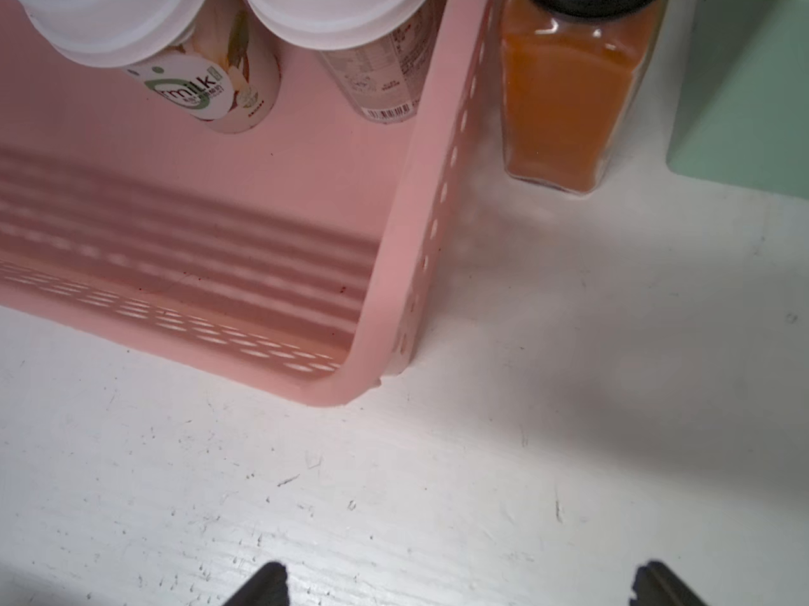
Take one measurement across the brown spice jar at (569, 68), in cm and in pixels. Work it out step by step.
Actual size ≈ 4.1 cm
Opposite edges: (500, 57), (642, 80)
Apparent size = √((642 - 500)² + (80 - 57)²) = 144 px
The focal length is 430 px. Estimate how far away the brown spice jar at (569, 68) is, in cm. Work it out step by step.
Distance from the camera = focal length · actual size / apparent size = 430 · 4.1 / 144 = 12.2 cm
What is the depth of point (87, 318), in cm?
12.1
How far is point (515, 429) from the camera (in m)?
0.19
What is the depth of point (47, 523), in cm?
20.4
